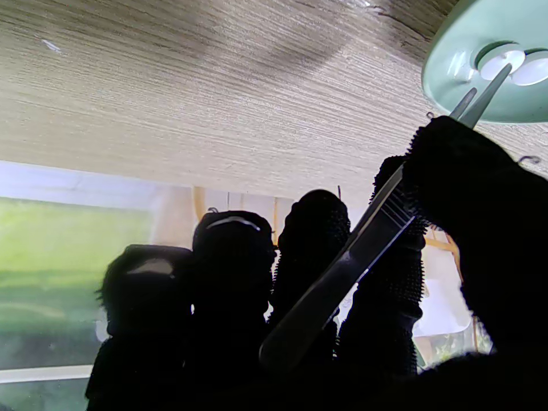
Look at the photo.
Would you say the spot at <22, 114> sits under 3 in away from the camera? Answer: nope
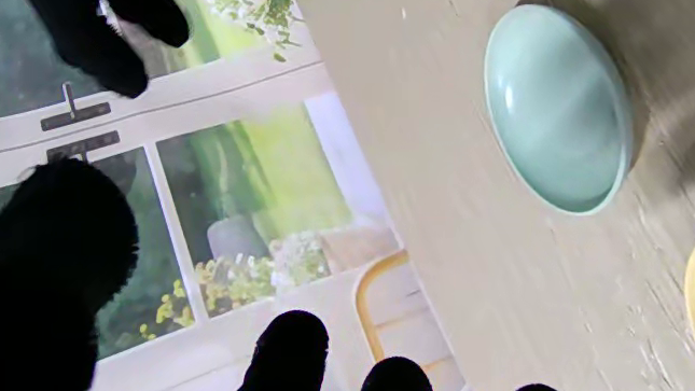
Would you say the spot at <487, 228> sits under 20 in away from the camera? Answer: yep
